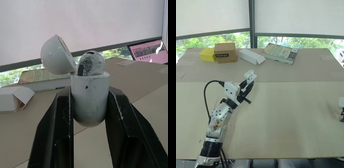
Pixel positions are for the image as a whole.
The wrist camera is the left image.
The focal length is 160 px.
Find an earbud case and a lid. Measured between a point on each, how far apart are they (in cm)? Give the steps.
Earbud case: at (89, 95), depth: about 7.7 cm
Lid: at (57, 54), depth: about 7.9 cm
Gap across the image: about 2.6 cm
Depth gap = 7.9 - 7.7 = 0.2 cm
Total distance = sqrt(gap across the image^2 + depth gap^2) = sqrt(2.6^2 + 0.2^2) = 2.6 cm
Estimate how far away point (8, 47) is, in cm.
70.6
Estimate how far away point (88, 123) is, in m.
0.081
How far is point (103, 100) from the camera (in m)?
0.080
